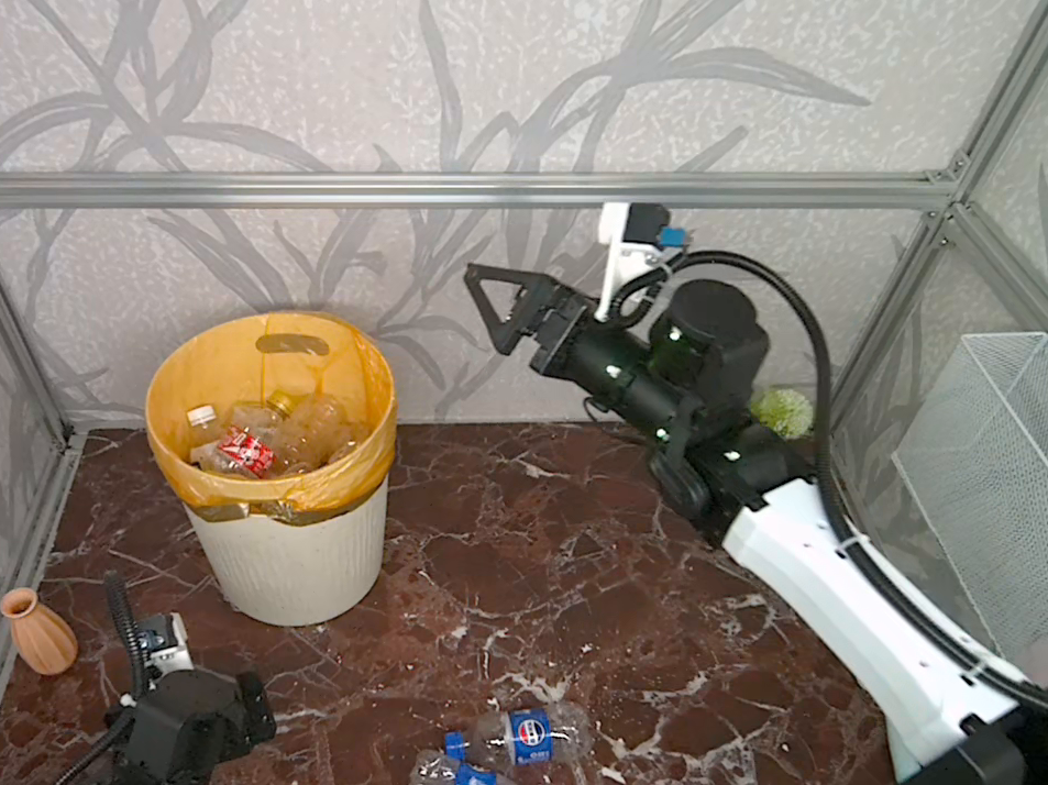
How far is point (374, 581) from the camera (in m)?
1.056
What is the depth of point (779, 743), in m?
0.917
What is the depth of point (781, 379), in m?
1.218
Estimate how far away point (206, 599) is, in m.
1.041
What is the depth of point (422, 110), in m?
0.914
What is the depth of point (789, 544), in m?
0.518
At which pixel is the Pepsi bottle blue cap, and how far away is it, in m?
(517, 737), 0.862 m
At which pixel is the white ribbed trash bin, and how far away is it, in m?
(291, 573), 0.905 m
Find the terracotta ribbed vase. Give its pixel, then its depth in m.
(39, 637), 0.906 m
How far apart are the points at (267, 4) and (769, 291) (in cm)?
58.5
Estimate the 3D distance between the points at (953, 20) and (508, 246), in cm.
51.3
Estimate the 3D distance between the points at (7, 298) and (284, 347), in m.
0.402
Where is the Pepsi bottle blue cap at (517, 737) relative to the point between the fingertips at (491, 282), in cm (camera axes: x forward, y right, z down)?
18.6, 4.7, 43.5
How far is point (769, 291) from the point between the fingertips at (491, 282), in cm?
21.7
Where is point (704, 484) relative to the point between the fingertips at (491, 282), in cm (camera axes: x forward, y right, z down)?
-12.1, 13.4, 17.1
